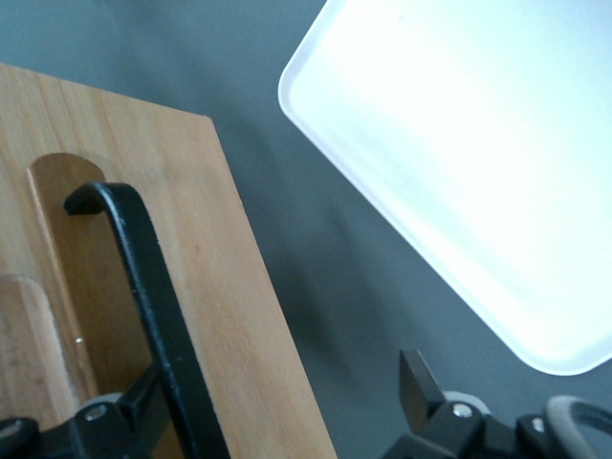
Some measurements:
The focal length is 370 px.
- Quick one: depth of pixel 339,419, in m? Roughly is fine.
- ~0.41 metres
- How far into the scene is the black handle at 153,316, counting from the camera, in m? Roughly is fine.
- ~0.12 metres
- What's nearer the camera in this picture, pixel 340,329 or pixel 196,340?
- pixel 196,340
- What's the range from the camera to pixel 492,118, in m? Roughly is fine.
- ~0.30 metres
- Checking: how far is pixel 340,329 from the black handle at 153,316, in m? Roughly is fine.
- ~0.30 metres
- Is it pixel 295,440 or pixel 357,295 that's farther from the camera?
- pixel 357,295
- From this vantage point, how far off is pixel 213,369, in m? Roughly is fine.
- ~0.17 metres
